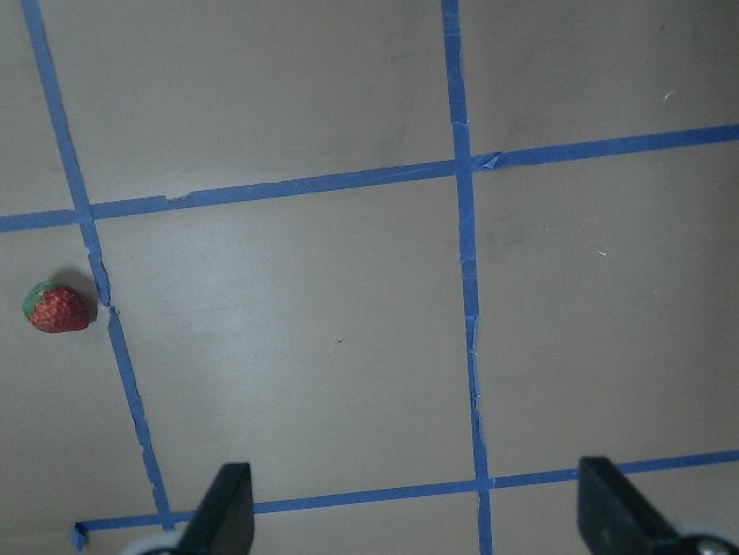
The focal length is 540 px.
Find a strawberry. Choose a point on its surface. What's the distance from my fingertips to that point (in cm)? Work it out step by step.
Where the fingertips would meet: at (411, 472), depth ≈ 16.0 cm
Strawberry: at (54, 309), depth ≈ 32.9 cm
Forward = object depth − fingertip depth = 32.9 − 16.0 = 16.9 cm
Right of the fingertips ≈ -20.7 cm
Down from the fingertips ≈ -4.0 cm
Distance = √(forward² + right² + down²) = √(16.9² + (-20.7)² + (-4.0)²) = 27.0 cm
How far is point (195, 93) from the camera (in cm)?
31.9
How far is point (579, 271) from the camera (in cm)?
35.5
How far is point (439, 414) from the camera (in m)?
0.385
